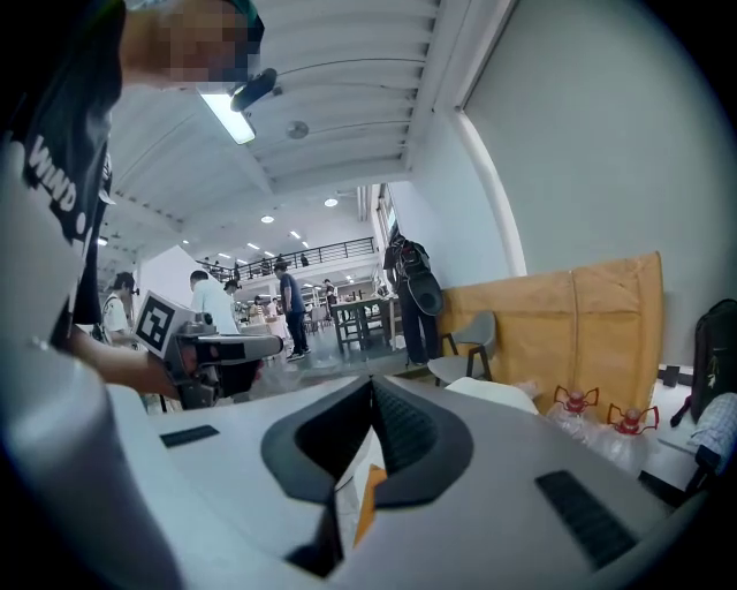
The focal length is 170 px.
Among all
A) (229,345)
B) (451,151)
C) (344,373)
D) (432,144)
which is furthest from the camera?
(344,373)

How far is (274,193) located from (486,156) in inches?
98.79

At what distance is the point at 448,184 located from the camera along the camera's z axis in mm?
1443

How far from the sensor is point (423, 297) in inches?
68.10

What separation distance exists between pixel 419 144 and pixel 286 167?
5.692 feet

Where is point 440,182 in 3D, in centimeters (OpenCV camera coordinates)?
(72.9, -111.1, 156.5)

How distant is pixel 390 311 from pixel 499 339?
54.84 inches

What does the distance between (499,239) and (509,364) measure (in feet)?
2.915

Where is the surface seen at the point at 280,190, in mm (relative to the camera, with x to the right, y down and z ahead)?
(-1255, -1379, 2071)

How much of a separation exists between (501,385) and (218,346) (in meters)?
0.965

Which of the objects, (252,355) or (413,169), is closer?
(252,355)

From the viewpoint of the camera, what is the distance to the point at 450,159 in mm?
1279

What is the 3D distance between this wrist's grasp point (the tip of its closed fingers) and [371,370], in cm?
207.9

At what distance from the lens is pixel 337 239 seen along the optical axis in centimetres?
407.5

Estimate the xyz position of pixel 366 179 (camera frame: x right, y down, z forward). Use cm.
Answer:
(-4.9, -153.1, 217.1)

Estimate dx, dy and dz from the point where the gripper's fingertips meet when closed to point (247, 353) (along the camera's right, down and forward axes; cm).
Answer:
(-14.7, 2.7, 7.7)

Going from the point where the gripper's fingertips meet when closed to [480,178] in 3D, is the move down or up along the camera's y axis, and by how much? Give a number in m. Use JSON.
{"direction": "up", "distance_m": 0.875}

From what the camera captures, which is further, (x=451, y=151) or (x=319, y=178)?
(x=319, y=178)

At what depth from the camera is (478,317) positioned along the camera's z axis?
1.258 meters

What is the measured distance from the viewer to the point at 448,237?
1678mm

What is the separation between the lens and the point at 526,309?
2.710ft

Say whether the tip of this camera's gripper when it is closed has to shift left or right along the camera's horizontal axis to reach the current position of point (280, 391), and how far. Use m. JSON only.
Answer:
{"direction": "left", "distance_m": 1.066}

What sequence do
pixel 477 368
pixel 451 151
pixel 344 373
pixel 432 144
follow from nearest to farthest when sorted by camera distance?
pixel 477 368
pixel 451 151
pixel 432 144
pixel 344 373

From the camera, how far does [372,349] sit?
102.95 inches

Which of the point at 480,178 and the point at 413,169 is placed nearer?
the point at 480,178

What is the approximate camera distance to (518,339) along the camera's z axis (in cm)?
90.0

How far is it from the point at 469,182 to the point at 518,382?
1.529 metres
